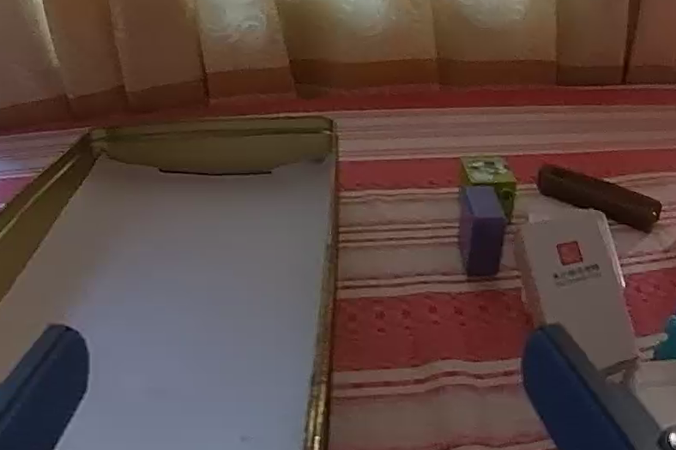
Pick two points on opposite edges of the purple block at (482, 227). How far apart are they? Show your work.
True size ≈ 5.1 cm
Edge pixels: (482, 185), (482, 276)
Apparent size = 276 − 185 = 91 px
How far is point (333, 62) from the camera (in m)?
0.564
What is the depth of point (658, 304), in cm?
23.8
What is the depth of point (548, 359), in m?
0.093
